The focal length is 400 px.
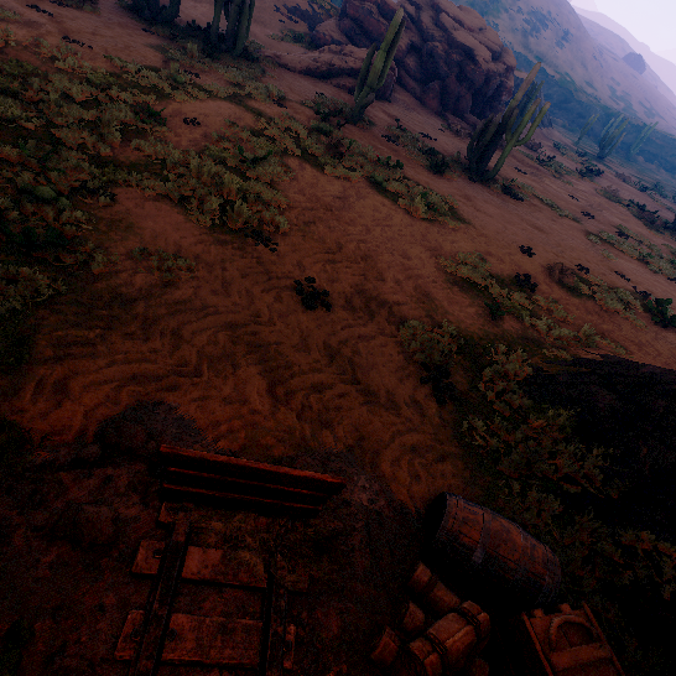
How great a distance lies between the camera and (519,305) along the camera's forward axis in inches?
347

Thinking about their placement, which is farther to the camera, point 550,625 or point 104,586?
point 550,625

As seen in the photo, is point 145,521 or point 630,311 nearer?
point 145,521

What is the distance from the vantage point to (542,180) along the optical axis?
2109cm

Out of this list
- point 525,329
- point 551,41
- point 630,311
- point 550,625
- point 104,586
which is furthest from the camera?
point 551,41

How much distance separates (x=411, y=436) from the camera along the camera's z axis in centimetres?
467

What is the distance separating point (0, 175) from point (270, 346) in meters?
4.49

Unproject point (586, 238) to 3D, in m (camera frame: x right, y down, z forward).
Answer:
(9.40, -3.75, 15.56)

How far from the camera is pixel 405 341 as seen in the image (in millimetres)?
6205

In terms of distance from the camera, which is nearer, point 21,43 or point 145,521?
point 145,521

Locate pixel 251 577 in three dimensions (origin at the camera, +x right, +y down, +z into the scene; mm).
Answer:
(-593, 1646, 2627)

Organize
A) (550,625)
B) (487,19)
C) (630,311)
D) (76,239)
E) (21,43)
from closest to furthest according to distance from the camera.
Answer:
(550,625), (76,239), (21,43), (630,311), (487,19)

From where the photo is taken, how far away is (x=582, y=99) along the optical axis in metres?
60.5

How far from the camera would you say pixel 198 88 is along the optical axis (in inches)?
449

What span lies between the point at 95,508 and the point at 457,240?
32.2 feet

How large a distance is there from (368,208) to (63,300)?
7.19 m

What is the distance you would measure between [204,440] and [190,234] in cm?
389

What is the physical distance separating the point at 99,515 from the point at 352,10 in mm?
29439

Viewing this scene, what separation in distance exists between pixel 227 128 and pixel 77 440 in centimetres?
948

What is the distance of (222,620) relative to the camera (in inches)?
94.3

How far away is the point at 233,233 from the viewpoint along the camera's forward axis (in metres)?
6.74

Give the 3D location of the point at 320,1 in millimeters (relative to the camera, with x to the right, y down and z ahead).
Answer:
(-1195, -21315, 26176)

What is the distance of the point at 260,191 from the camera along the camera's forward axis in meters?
8.03
